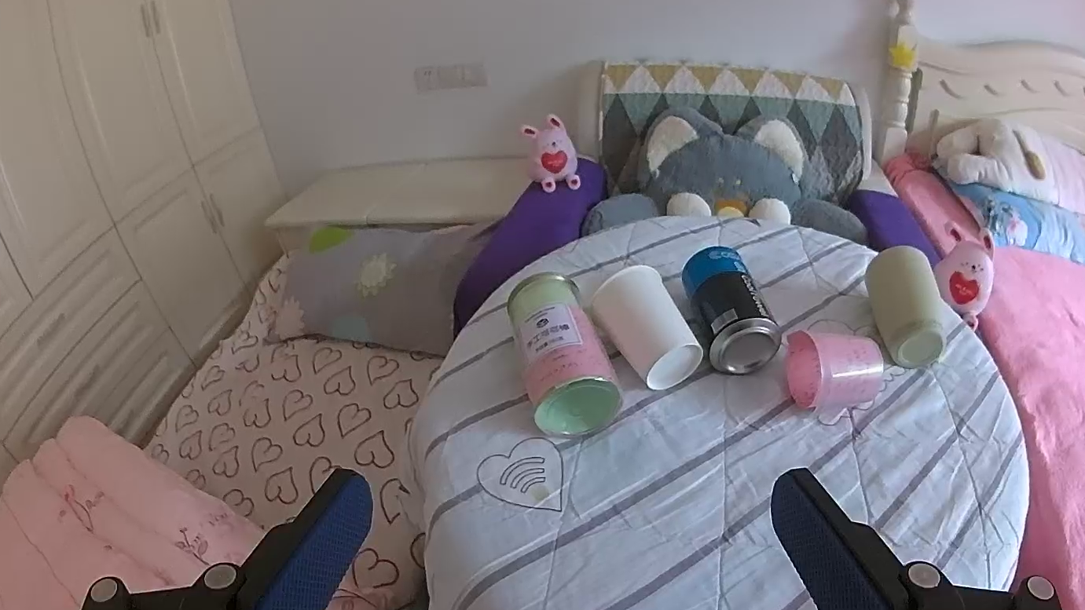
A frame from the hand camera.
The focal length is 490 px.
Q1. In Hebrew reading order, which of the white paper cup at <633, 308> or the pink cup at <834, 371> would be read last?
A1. The white paper cup.

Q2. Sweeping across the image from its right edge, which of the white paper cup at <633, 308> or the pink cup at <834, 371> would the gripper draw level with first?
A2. The pink cup.

